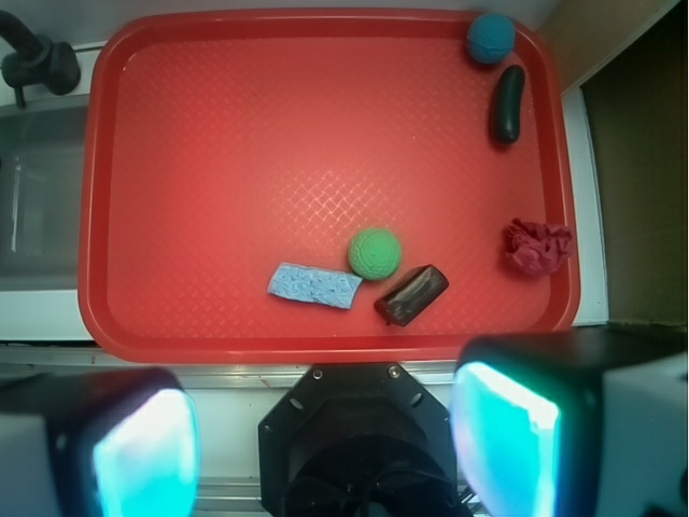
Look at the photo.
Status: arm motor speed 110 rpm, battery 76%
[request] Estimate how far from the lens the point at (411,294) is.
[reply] 24.8 centimetres
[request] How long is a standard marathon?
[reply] A standard marathon is about 42.2 kilometres long.
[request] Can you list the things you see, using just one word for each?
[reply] Tray, balls, sponge, sink, faucet
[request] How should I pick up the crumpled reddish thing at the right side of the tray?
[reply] Pinch it gently from above, since it looks light and easy to squash.
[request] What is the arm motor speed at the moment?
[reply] It's 110 rpm.
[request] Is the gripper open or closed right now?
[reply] The gripper is open, with its two fingers spread well apart.
